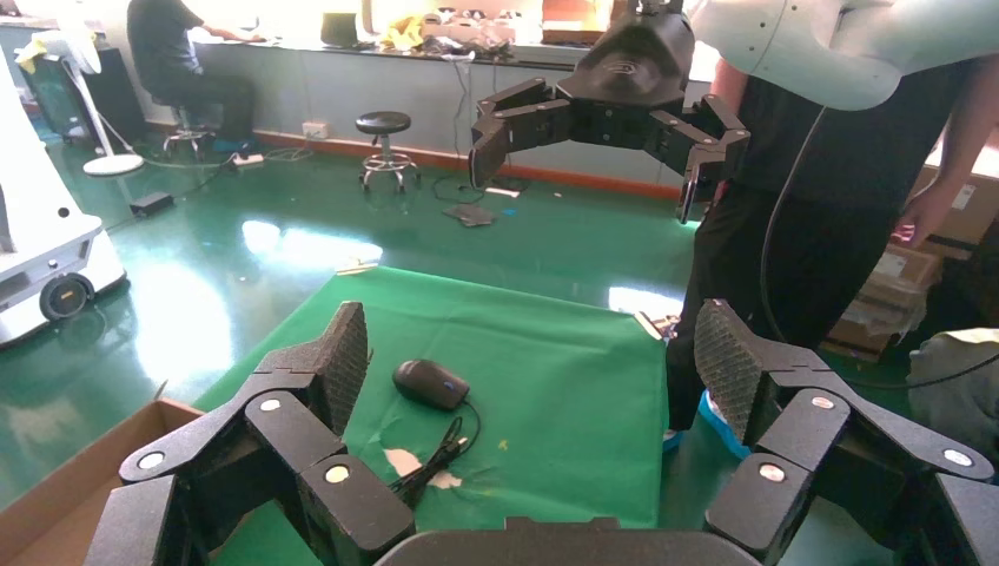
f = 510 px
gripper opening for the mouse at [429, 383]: 56mm.
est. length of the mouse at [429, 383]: 107mm.
